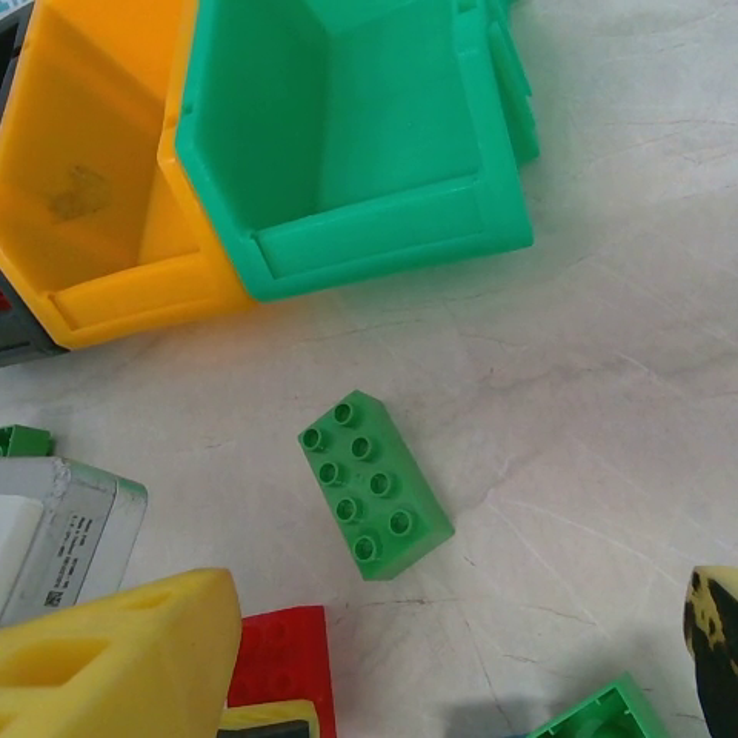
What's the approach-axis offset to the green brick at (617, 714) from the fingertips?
Close to 4 cm.
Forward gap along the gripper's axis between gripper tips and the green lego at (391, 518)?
10 cm more.
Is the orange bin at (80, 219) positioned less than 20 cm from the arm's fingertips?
No
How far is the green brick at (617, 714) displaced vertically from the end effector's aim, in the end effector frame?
Roughly 9 cm down.
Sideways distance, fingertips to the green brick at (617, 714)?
4 cm to the right, more or less.
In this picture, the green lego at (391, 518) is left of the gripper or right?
left
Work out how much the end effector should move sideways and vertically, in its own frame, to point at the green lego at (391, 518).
You'd move 2 cm to the left and 6 cm down.
